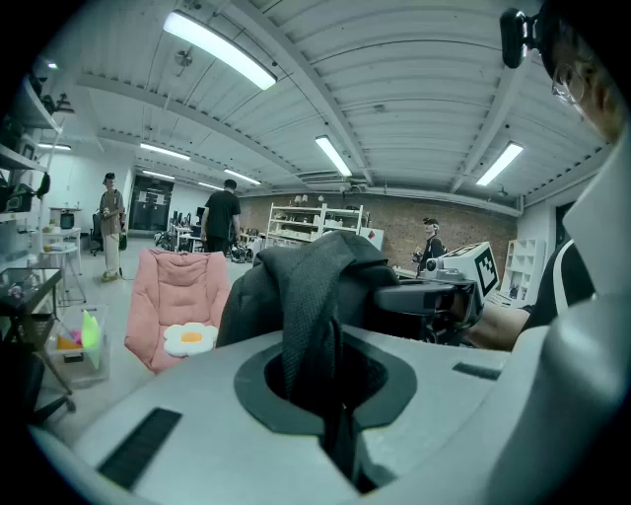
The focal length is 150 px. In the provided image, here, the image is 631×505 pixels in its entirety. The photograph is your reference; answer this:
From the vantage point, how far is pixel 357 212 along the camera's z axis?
132.13 inches

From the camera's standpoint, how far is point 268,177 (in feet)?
15.077

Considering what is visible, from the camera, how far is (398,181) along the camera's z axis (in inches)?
131.58

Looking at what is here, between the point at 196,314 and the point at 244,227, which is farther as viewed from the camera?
the point at 244,227

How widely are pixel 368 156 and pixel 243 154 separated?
309.1 centimetres

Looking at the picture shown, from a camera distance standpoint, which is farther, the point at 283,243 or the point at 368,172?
the point at 283,243

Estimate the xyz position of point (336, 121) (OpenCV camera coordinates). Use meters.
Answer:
(0.276, -1.835, 1.694)

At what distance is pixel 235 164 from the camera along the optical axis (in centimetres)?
385.2

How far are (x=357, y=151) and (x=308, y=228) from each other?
244.8 cm

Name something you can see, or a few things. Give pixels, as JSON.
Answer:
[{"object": "pink seat", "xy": [173, 291]}, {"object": "backpack", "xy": [325, 271]}]

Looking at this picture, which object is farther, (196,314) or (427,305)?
(196,314)

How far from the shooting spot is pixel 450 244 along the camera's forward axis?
291.0 cm

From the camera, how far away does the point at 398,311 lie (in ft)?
0.472

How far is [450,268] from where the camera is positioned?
0.176 metres

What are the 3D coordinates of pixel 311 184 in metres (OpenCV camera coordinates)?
(-0.177, -1.974, 4.156)

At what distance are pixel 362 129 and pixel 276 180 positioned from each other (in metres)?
3.508

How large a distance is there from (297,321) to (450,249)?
14.099 ft

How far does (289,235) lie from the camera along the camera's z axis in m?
4.481
